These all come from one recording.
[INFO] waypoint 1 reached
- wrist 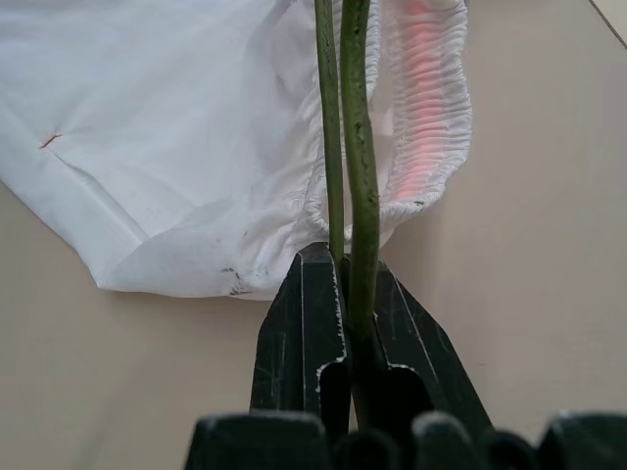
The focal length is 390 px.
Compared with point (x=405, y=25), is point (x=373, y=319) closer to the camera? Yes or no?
Yes
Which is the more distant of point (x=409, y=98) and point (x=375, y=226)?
Point (x=409, y=98)
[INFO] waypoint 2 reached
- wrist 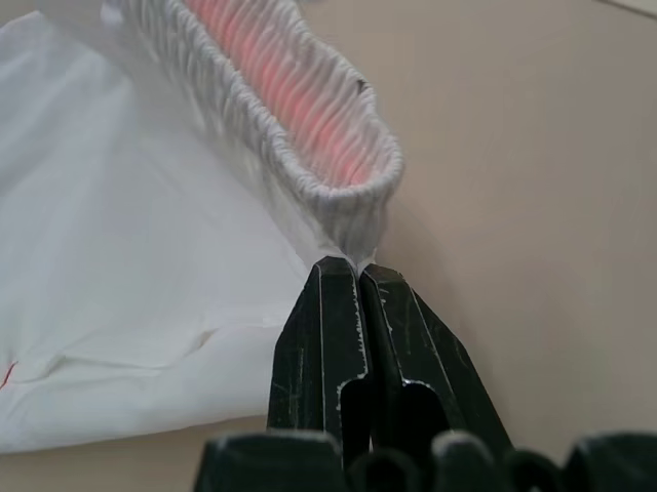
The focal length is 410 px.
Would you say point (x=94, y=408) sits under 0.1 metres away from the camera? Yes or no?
No
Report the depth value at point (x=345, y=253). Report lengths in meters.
Approximately 0.084 metres
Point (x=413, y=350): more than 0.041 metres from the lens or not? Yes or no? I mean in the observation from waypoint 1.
Yes
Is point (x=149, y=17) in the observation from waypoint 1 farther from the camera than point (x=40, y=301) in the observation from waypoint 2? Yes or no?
Yes
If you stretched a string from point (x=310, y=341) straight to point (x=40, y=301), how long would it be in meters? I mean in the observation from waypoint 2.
Approximately 0.174 metres
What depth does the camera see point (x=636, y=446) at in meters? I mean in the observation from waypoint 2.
Approximately 0.045 metres
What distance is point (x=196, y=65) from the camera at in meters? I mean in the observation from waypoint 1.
Approximately 0.211 metres
